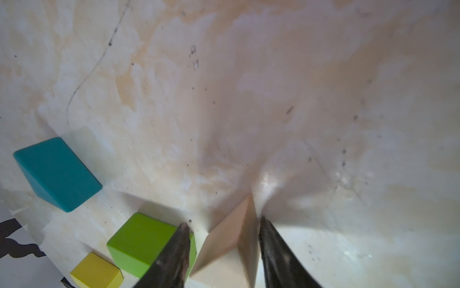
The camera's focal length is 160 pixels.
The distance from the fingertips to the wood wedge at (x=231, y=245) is 18 mm.
